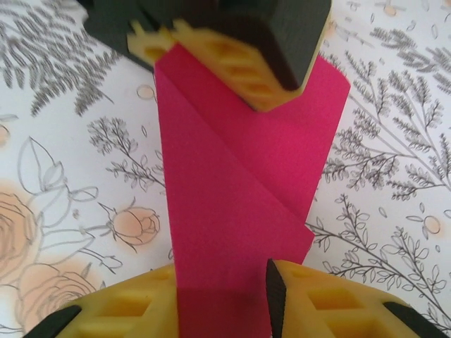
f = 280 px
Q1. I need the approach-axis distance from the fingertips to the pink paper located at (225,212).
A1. 0.6 in

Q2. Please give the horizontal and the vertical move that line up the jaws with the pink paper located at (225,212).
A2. 0.1 in left / 0.6 in up

